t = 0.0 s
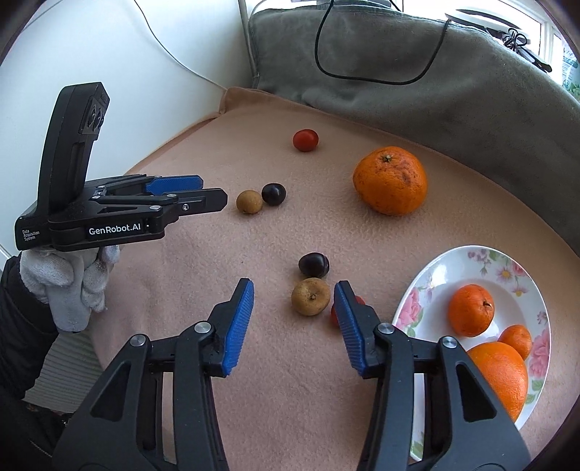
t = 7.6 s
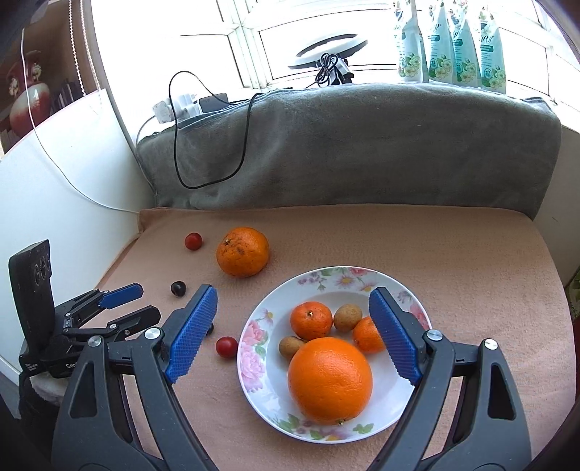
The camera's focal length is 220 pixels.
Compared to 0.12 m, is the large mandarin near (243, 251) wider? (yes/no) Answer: No.
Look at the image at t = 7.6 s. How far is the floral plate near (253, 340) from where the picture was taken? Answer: 0.199 m.
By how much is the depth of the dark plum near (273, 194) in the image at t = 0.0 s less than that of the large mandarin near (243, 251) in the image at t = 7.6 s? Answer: 0.049 m.
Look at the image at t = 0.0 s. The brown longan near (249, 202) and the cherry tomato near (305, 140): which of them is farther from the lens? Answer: The cherry tomato.
